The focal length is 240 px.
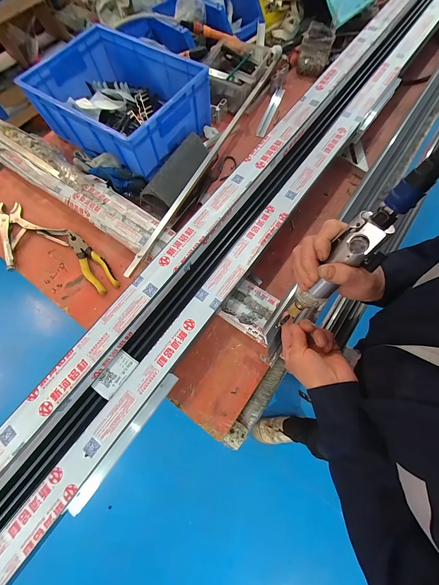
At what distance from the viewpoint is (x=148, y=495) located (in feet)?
4.38

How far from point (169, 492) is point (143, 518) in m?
0.16

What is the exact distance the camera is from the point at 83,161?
2.063ft

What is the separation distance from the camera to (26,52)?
1449 millimetres

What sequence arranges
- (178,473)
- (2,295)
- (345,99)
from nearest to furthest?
(345,99), (178,473), (2,295)

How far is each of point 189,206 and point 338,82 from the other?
44.6 cm

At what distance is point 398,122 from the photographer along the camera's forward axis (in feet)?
2.22

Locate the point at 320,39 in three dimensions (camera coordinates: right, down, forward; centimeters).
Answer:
(29.9, -75.1, 71.7)

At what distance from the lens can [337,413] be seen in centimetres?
28.0

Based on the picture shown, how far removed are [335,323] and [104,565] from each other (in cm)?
159.5

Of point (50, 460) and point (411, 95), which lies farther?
point (411, 95)

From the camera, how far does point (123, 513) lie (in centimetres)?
126.8

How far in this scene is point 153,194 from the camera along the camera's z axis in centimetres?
55.7

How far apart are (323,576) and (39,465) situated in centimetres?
134.6

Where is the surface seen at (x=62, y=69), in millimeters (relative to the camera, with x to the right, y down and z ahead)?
(-423, -601, 650)

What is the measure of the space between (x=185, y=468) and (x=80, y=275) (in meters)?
1.34

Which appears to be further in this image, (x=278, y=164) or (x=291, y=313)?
(x=278, y=164)

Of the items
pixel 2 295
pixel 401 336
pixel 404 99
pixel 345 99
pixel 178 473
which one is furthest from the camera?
pixel 2 295

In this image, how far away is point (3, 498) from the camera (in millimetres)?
318

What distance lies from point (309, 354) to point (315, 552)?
1305 millimetres

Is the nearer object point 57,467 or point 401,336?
point 401,336

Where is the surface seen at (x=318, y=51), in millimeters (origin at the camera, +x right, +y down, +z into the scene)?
(298, -725, 726)

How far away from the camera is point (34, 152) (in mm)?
623
